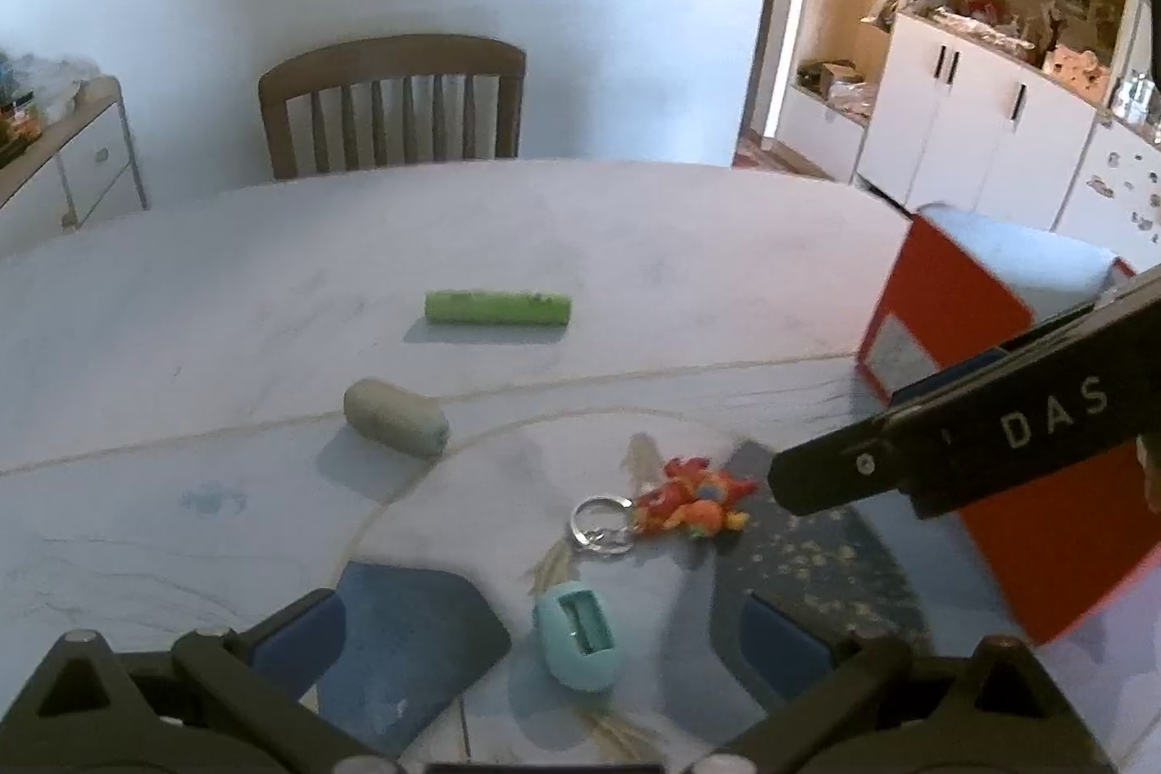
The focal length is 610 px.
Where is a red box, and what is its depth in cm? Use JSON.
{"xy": [1035, 540], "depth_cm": 21.3}
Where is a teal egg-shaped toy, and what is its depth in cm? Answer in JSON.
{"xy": [578, 636], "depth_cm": 19.7}
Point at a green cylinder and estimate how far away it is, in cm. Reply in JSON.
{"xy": [497, 308], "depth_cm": 32.6}
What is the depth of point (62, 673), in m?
0.065
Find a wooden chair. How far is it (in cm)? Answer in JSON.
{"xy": [393, 61], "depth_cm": 83.9}
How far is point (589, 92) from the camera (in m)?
1.075
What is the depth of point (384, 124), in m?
0.944
